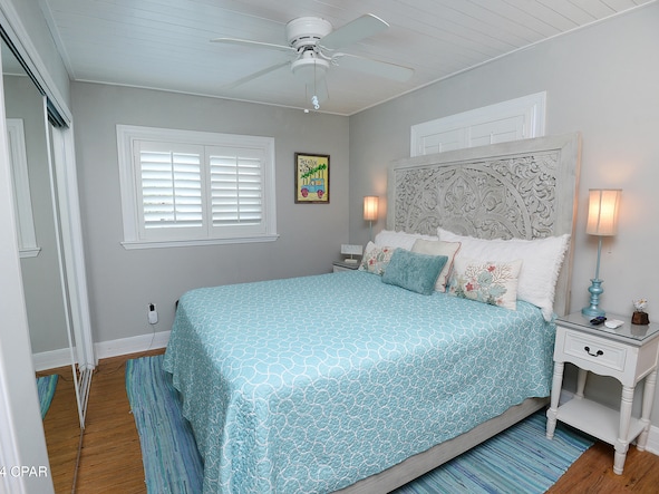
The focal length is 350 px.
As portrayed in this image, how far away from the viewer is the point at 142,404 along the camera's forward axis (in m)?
2.56

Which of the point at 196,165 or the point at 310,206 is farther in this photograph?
the point at 310,206

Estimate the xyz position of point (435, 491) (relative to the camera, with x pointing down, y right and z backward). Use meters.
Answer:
(1.26, 0.55, -1.83)

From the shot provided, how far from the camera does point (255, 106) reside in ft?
12.7

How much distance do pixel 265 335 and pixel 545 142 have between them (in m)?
2.30

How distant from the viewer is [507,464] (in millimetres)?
2018

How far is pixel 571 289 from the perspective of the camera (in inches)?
99.0

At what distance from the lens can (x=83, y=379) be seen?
2.52 metres

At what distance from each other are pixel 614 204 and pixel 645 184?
0.21m

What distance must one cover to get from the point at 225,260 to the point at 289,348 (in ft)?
8.03

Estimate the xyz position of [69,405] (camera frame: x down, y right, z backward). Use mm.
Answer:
(888, -1460, -1937)

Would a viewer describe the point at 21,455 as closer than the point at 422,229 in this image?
Yes

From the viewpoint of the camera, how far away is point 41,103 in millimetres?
1874

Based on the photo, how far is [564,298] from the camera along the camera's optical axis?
8.07ft

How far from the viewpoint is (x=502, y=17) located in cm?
217

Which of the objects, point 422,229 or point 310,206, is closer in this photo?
point 422,229

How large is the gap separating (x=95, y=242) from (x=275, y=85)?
7.37 ft

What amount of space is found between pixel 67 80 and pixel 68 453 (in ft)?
9.13

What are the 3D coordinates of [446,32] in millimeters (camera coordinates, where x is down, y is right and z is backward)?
(-1420, 774, -2350)

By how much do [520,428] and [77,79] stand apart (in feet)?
14.5

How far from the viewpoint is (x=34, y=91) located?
172 centimetres

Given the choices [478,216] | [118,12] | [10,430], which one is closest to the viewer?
[10,430]

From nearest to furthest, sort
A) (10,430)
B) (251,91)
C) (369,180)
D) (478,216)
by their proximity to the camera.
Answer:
(10,430), (478,216), (251,91), (369,180)
